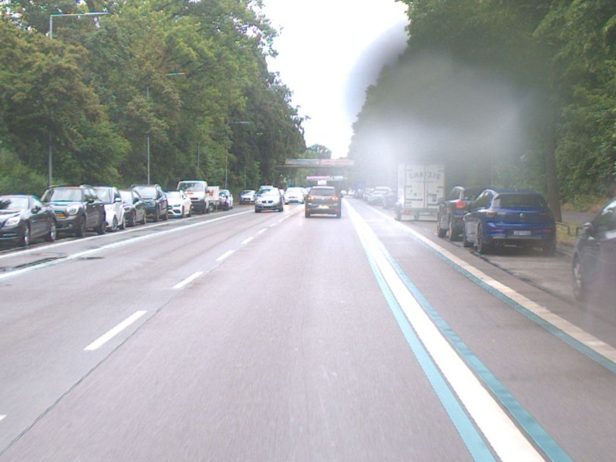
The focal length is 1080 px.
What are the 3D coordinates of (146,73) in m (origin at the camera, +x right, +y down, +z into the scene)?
(-9.47, -8.78, 63.51)

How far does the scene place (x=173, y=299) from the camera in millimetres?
14198

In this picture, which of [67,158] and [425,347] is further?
[67,158]

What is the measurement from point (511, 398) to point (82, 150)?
4451cm

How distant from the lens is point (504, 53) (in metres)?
42.1

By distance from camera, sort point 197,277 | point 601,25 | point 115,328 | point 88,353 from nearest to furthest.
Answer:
1. point 88,353
2. point 115,328
3. point 197,277
4. point 601,25

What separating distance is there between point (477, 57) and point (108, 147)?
1837cm

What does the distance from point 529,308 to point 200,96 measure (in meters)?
60.8

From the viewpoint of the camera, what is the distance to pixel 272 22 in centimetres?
7635

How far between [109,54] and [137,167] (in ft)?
40.1

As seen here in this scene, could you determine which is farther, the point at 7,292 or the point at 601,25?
the point at 601,25

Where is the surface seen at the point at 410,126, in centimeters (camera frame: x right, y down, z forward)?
(751, -725, 7859)

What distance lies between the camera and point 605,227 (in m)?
14.1

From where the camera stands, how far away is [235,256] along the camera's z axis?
22.4 metres

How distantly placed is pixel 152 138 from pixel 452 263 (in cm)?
4468

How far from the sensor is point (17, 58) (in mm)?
41042

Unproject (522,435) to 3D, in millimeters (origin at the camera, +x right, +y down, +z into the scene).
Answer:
(1313, 1193, 6630)

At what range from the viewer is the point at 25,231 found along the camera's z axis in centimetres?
2780

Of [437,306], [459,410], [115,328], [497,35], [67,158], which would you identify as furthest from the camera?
[67,158]

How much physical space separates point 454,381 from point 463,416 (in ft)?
4.26

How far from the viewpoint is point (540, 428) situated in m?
6.78

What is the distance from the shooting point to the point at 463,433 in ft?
22.1

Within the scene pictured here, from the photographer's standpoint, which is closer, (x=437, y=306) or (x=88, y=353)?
(x=88, y=353)
